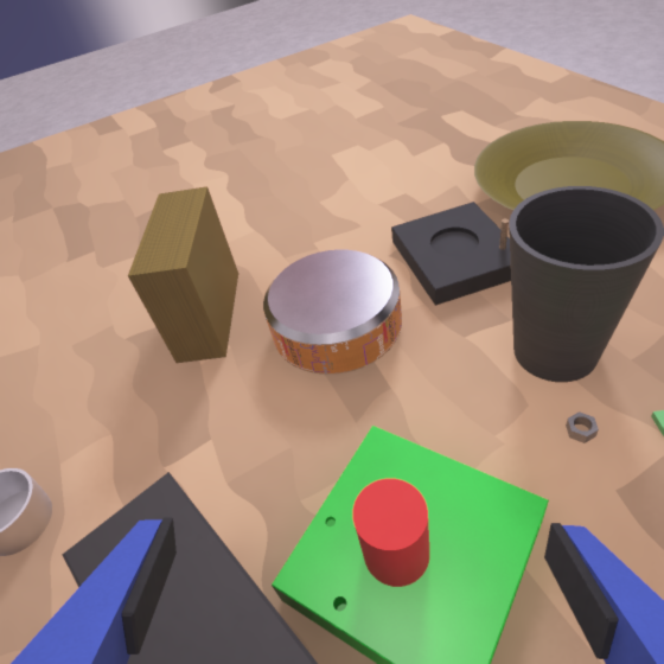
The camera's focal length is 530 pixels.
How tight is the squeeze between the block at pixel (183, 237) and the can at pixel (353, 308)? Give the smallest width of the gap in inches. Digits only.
1.2

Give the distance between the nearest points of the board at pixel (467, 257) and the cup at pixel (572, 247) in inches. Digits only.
1.6

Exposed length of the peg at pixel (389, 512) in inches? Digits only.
1.5

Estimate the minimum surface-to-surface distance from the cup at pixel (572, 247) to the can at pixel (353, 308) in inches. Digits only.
2.5

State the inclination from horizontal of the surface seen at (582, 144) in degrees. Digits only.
28

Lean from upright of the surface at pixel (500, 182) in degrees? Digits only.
62

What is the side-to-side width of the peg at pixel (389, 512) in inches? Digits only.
1.1

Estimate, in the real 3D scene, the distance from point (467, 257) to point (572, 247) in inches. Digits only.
3.2

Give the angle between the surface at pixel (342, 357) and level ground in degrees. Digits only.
90

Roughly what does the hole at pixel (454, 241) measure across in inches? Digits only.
1.3

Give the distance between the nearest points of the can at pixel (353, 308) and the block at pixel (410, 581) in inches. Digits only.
2.0

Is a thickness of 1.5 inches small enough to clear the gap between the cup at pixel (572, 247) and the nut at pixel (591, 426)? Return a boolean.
false

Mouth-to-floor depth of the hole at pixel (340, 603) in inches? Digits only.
0.4

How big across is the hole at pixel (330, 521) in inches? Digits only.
0.2

